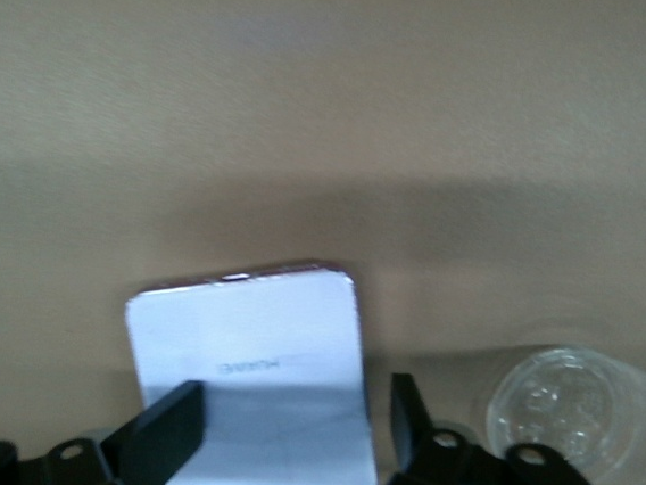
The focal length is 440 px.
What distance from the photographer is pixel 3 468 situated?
100 mm

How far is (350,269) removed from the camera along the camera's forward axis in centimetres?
15.9

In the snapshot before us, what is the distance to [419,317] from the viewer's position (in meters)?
0.164

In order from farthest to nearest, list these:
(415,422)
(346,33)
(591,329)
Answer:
(591,329), (346,33), (415,422)

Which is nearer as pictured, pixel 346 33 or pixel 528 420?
pixel 346 33

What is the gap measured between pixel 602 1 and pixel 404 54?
73mm

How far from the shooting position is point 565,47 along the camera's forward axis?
0.151 metres

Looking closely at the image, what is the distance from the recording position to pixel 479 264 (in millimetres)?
162

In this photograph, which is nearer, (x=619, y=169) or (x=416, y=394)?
(x=416, y=394)

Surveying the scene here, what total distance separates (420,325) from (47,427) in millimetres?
141

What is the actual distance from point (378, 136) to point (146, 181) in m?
0.080

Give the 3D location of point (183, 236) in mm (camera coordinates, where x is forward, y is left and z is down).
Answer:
(152, 48, -2)

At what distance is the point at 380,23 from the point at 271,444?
0.147 m

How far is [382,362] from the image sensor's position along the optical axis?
166mm

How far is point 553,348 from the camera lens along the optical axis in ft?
0.560

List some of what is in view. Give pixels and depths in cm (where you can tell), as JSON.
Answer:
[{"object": "clear cup", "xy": [557, 403]}, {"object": "phone", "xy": [243, 346], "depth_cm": 14.6}]

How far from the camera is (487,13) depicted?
0.481 feet

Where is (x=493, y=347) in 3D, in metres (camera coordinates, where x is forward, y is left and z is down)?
(0.168, -0.065, 0.040)
